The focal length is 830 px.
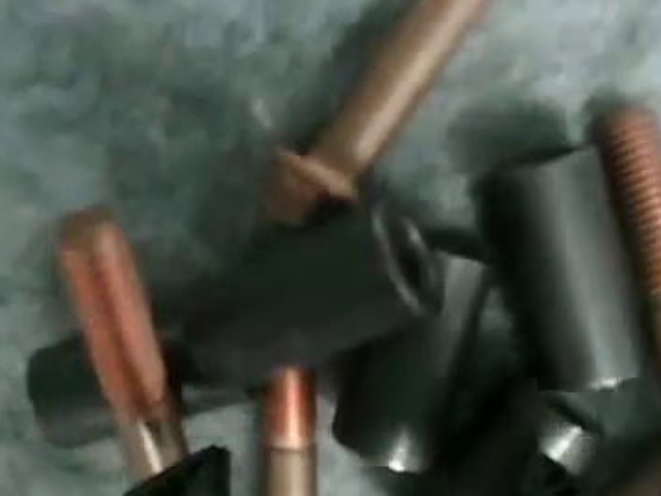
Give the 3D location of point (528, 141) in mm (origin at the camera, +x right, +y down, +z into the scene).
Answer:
(31, -17, 135)

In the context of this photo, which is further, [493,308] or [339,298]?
[493,308]

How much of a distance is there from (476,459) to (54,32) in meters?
0.10

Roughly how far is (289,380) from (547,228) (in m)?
0.05

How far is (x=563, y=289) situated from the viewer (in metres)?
0.13

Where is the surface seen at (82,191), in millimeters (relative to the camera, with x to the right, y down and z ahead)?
(-42, -9, 140)

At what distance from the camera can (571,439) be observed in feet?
0.44

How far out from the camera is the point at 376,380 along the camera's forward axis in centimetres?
13.3

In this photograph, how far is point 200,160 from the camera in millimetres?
138

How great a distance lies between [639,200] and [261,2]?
6.6 cm

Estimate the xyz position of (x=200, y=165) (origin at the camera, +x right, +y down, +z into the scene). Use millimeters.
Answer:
(-21, -14, 138)

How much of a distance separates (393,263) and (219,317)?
0.096 ft

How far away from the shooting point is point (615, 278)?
131 millimetres

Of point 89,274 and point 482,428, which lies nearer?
point 89,274

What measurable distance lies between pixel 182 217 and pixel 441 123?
4.5 centimetres

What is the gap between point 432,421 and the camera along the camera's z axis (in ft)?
0.43

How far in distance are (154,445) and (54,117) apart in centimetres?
5.6

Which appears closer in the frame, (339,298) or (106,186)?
(339,298)

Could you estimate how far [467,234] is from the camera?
0.450ft

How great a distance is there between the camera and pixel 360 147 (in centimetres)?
13.1

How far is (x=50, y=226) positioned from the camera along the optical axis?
141mm
